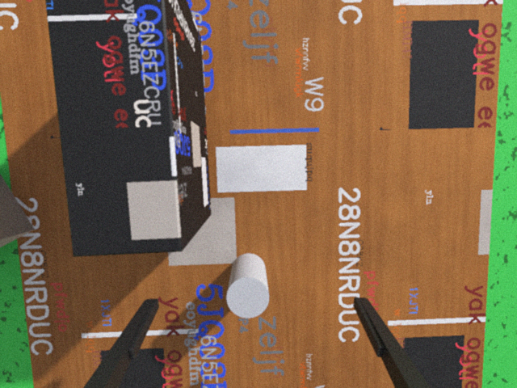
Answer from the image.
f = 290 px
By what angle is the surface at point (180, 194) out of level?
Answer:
88 degrees
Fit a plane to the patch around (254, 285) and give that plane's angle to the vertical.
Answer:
90 degrees
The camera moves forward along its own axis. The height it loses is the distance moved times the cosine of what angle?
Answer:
6 degrees
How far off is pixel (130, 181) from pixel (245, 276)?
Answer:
8.1 cm
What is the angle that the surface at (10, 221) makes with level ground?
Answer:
90 degrees
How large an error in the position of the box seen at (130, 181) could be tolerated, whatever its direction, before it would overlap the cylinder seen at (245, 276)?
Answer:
3.4 cm
